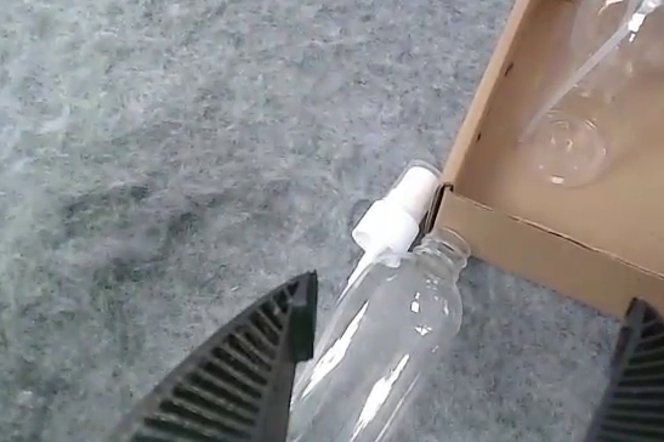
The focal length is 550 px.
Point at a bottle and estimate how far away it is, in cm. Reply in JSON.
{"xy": [398, 317], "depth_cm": 20.9}
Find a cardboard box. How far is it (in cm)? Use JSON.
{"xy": [614, 239], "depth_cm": 23.3}
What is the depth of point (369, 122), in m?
0.255
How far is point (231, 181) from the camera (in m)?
0.241
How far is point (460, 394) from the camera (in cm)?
20.6
